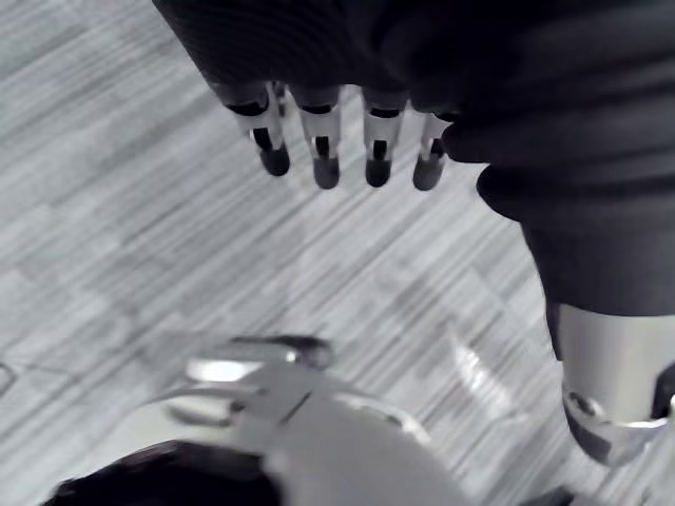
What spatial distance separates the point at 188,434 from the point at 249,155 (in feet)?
1.951

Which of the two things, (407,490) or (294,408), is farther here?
(294,408)

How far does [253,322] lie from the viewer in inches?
23.56

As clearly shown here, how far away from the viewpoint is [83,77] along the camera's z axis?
630 millimetres

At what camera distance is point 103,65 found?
0.642 metres

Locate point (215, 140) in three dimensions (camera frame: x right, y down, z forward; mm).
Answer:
(-271, -249, 653)

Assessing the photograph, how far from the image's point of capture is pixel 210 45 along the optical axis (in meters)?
0.081

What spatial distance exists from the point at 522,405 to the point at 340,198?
22.96 inches

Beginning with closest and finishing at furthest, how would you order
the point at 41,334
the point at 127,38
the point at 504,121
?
the point at 504,121, the point at 41,334, the point at 127,38

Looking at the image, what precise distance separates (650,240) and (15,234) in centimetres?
81.1

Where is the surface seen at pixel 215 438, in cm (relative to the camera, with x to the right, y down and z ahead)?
(-7.0, 9.4, 16.8)

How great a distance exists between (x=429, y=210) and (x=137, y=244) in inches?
23.41

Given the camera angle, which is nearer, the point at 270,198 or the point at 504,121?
the point at 504,121

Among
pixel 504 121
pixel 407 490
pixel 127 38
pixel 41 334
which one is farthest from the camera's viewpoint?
pixel 127 38

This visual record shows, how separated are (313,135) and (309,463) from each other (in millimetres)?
164

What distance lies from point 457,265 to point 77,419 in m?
0.755

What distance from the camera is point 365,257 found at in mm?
662

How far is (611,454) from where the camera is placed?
0.089 m

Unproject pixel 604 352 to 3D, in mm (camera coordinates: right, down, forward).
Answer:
(55, 19, 67)

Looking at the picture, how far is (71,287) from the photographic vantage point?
1.820 feet

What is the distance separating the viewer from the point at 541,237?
0.202 feet

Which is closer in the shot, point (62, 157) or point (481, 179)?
point (481, 179)

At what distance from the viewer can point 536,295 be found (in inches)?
28.39
